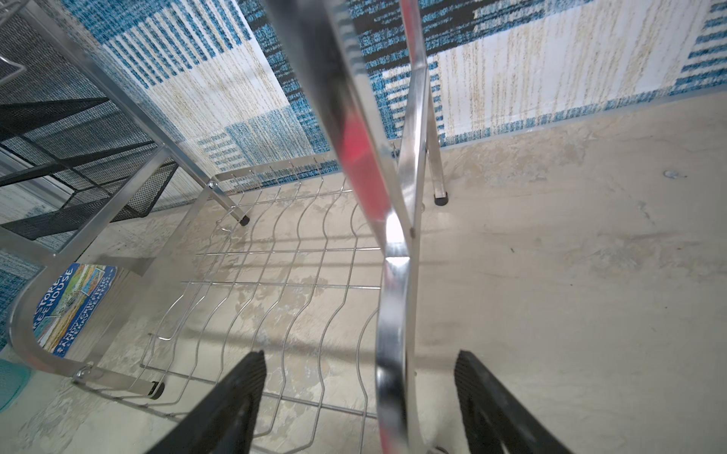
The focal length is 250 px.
camera range gap the spot at pixel [245, 75] over the spot at pixel [556, 69]: 5.3 centimetres
camera range gap the spot at pixel [80, 76] over the spot at pixel [644, 117]: 7.8 centimetres
camera range gap the spot at pixel [108, 242] over the spot at pixel [162, 405]: 27.7 centimetres
measured distance the spot at pixel [644, 117] to the spot at pixel [80, 76]: 71.0 centimetres
the spot at pixel [517, 131] z distance from camera: 35.4 centimetres
the spot at pixel [517, 131] / the spot at pixel [108, 242] distance: 80.6 centimetres
3D distance between the spot at pixel [245, 75] and the spot at pixel [162, 405]: 39.1 centimetres
